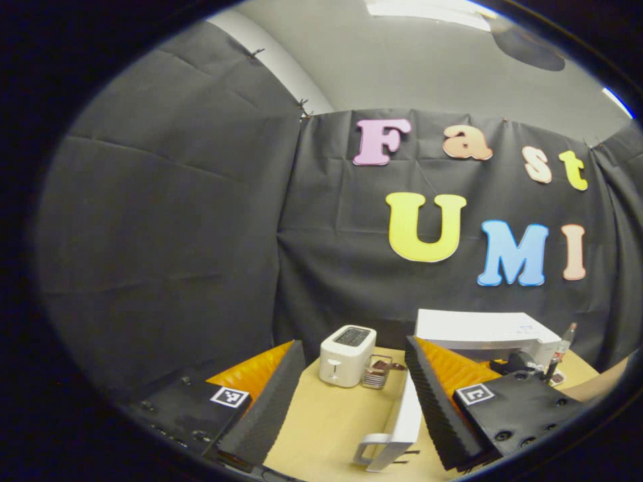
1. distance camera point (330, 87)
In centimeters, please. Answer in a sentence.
Along the camera's viewing axis, point (330, 87) is 209.7 cm out.
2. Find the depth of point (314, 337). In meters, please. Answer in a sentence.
The z-distance from the camera to point (314, 337) is 0.948 m.
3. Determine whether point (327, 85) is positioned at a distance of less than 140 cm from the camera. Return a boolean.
False
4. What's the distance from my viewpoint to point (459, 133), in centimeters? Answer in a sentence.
The estimated depth of point (459, 133) from the camera is 81.6 cm.
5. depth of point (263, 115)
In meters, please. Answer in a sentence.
The distance from the camera to point (263, 115) is 0.812 m.
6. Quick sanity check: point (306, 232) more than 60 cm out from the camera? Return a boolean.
True
